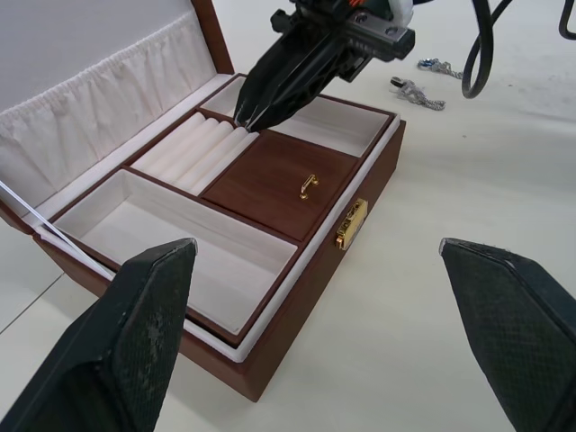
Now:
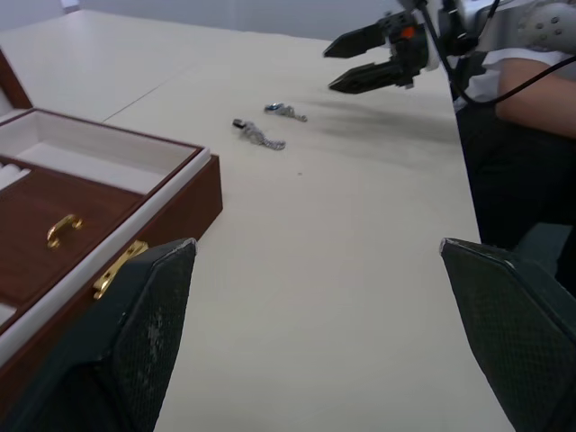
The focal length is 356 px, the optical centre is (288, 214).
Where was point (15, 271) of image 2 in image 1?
[286, 216]
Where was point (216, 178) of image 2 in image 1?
[400, 141]
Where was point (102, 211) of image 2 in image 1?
[330, 171]
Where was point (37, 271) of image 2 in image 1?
[301, 217]
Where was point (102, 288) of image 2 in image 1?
[342, 235]
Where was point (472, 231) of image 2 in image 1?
out of view
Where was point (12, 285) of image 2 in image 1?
[288, 226]
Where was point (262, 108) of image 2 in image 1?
[415, 63]
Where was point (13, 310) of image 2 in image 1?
[296, 246]
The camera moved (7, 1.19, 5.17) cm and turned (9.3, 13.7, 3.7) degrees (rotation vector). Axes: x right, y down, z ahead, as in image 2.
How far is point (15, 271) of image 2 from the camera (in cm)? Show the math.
Same point in image 1: (286, 216)
Lens distortion: small
With the camera's turn undone = (286, 216) rotated by (-9.3, -13.7, -3.7) degrees = (200, 279)
Disparity in x = 200 − 15 = 185 px
Pixels from centre = 200 − 288 = -88 px
Depth = (focal length × move right − pixels from centre × move ahead) / disparity = (356 × 7 − (-88) × 5.17) / 185 = (2492 − (-454.96)) / 185 = 2946.96 / 185 = 15.9 cm
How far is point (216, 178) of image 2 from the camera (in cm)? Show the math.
Same point in image 1: (400, 141)
Lens distortion: small
With the camera's turn undone = (400, 141) rotated by (-9.3, -13.7, -3.7) degrees = (307, 198)
Disparity in x = 307 − 216 = 91 px
Pixels from centre = 307 − 288 = 19 px
Depth = (focal length × move right − pixels from centre × move ahead) / disparity = (356 × 7 − 19 × 5.17) / 91 = (2492 − 98.23) / 91 = 2393.77 / 91 = 26.3 cm
